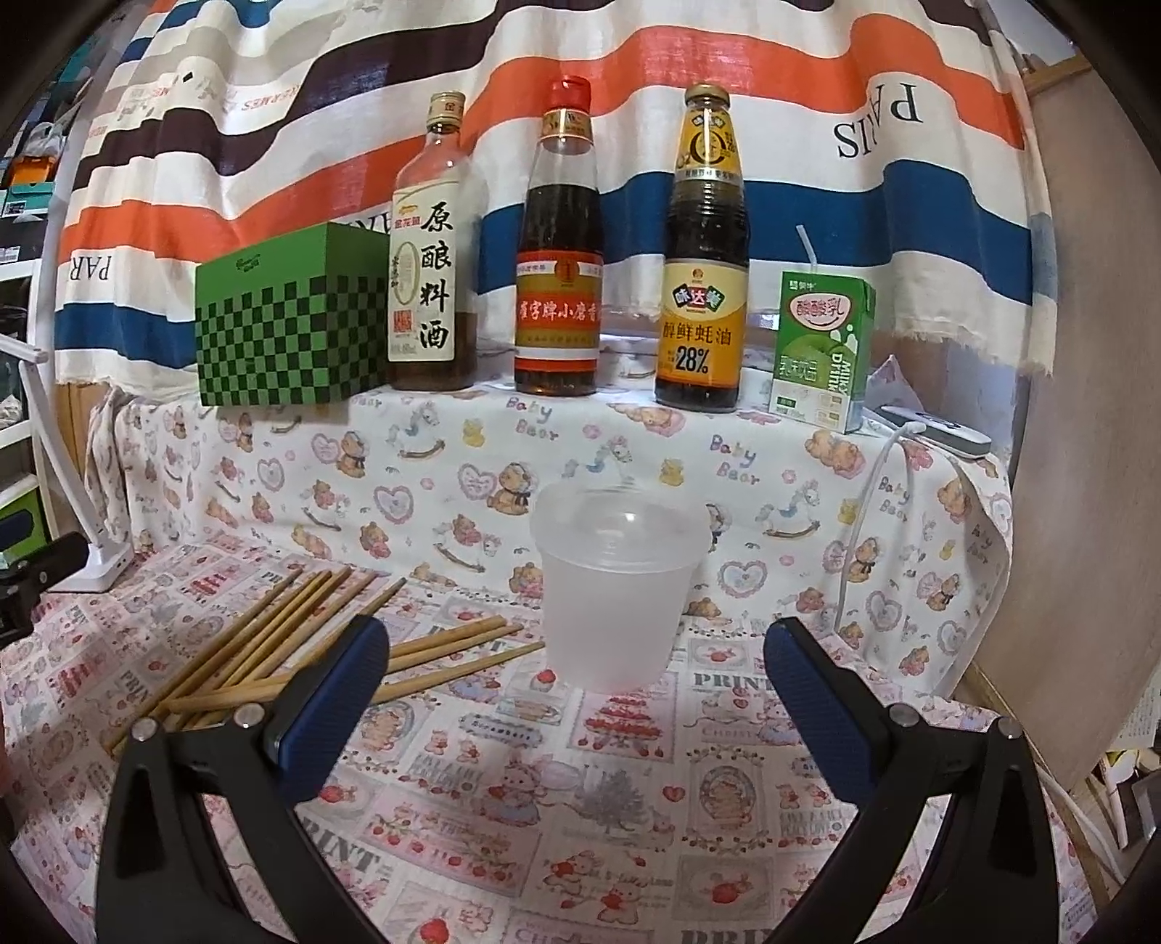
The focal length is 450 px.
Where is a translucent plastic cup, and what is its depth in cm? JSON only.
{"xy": [622, 552], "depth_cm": 19.6}
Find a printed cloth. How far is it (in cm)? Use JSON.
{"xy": [501, 804], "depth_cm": 15.8}
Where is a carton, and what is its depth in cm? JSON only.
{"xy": [828, 313], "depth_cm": 24.6}
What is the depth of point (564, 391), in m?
0.302
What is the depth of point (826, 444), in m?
0.255
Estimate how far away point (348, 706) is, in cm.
7.6
